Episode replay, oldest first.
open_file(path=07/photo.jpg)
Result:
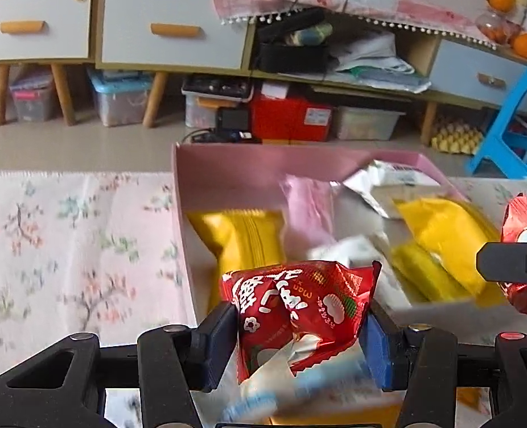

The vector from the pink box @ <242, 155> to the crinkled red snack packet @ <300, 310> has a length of 255 mm.
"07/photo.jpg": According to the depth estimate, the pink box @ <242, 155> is 372 mm from the camera.
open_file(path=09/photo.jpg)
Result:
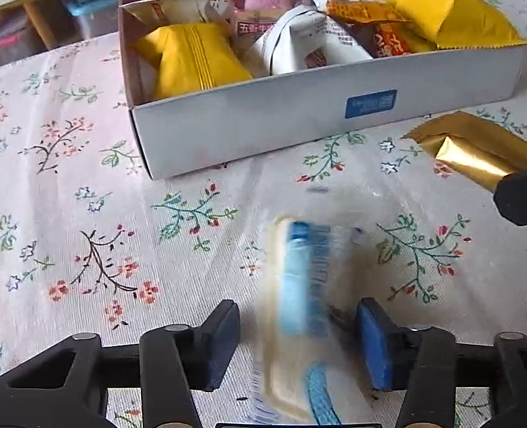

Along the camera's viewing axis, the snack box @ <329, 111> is 218 mm out.
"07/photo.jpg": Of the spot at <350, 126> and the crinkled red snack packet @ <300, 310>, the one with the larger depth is the spot at <350, 126>.
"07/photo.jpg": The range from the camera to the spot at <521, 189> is 504 mm.
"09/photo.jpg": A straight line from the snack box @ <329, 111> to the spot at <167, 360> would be 166 mm long.
